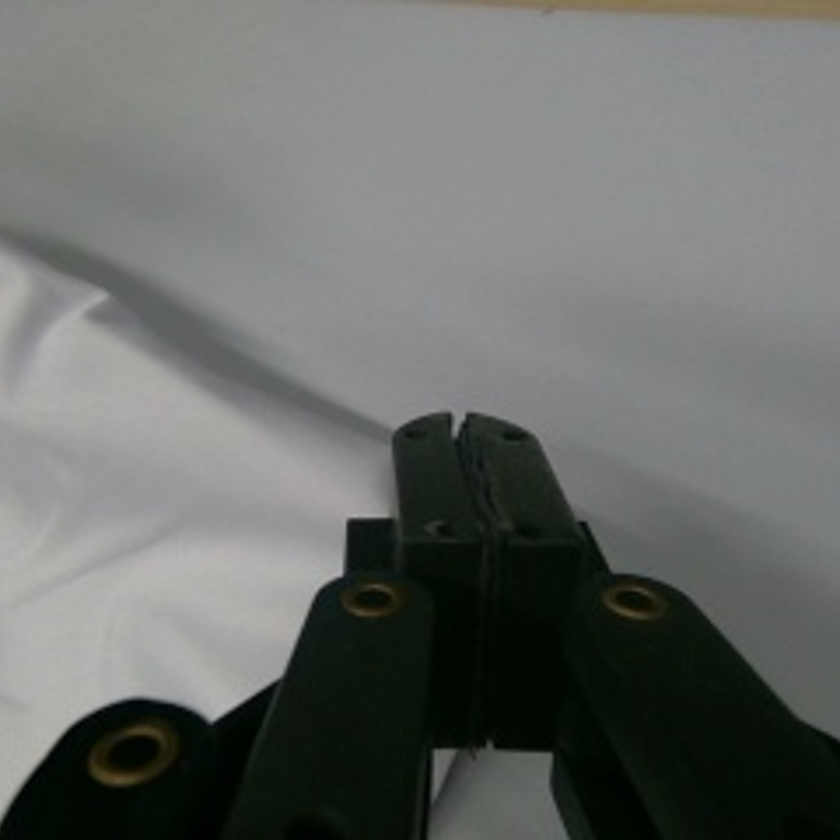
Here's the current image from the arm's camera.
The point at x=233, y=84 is 0 millimeters above the table.
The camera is 122 millimeters above the table.
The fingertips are 29 millimeters off the table.
